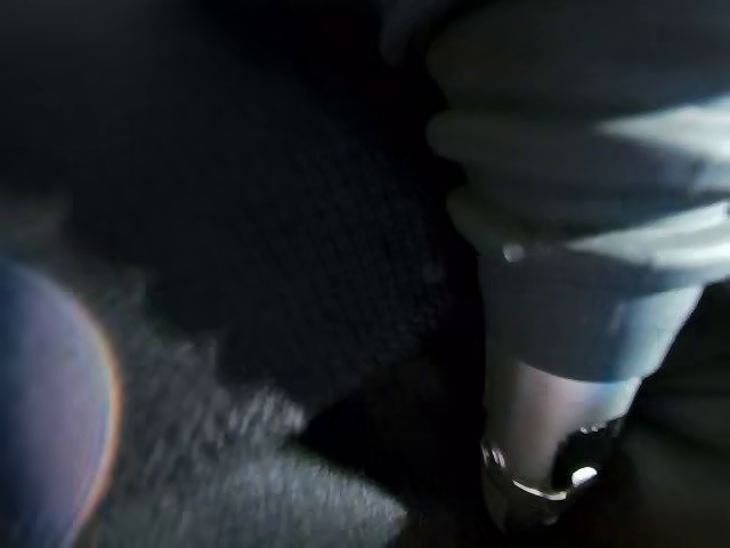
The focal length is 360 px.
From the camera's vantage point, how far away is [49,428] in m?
0.104
